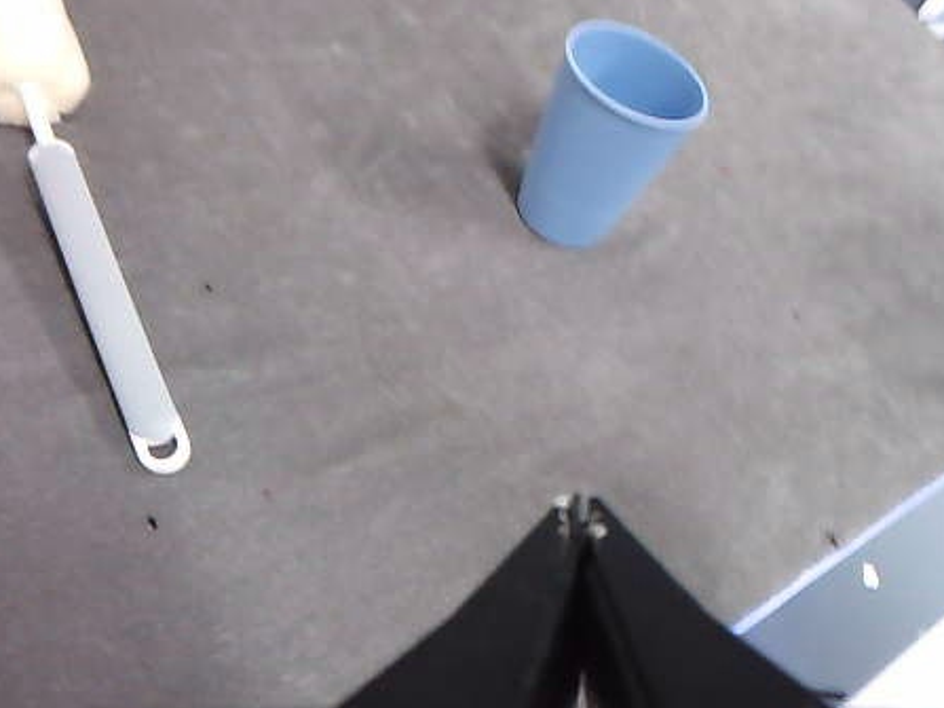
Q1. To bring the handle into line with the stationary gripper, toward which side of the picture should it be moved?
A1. Right

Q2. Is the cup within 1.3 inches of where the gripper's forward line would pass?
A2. Yes

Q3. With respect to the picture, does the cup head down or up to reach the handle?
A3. Down

